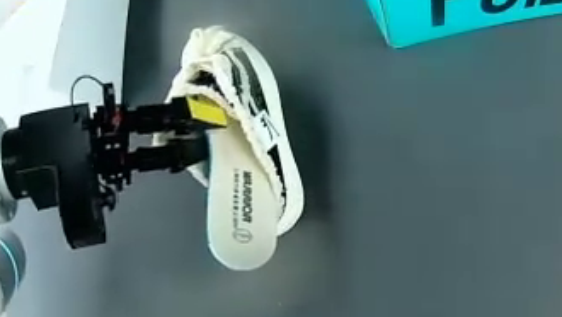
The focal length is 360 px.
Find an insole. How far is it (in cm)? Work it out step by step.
Pixel: (244, 212)
Endpoints: (242, 132), (242, 270)
Span in the image = 270 - 132 = 138 px
Physical span: about 12.1 cm
Distance = focal length * physical span / span in the image = 360 * 12.1 / 138 = 31.6 cm
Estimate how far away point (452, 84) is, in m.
0.311
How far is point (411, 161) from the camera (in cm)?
32.4
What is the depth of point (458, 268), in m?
0.293
